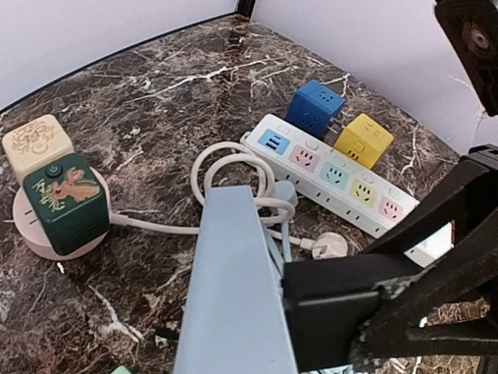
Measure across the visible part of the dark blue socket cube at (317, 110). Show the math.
Real size ≈ 5.9 cm
Endpoints: (294, 96), (331, 119)
Apparent size = √((331 − 294)² + (119 − 96)²) = 44 px
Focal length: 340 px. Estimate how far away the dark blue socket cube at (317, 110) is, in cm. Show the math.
Depth = focal length × real size ÷ apparent size = 340 × 5.9 ÷ 44 = 45.6 cm
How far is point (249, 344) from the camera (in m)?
0.075
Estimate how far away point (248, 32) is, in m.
0.627
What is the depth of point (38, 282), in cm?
27.7
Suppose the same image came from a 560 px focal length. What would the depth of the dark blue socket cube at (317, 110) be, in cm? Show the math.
Depth = focal length × real size ÷ apparent size = 560 × 5.9 ÷ 44 = 75.1 cm
